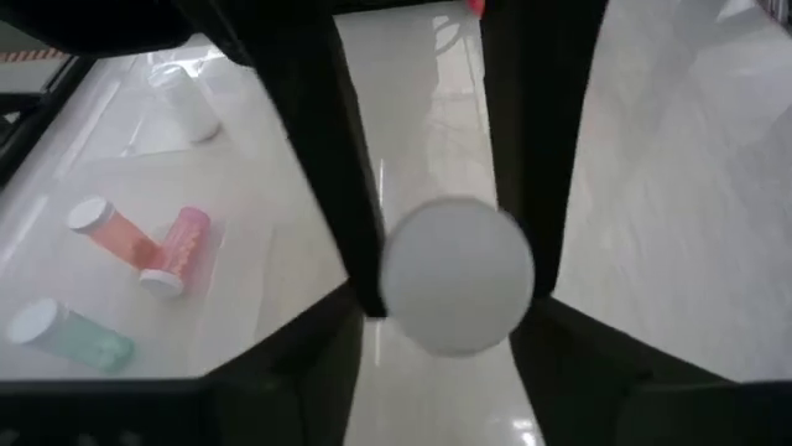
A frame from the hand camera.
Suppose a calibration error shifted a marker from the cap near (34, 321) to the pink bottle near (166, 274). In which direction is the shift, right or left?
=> Right
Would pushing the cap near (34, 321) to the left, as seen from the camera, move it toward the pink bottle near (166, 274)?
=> No
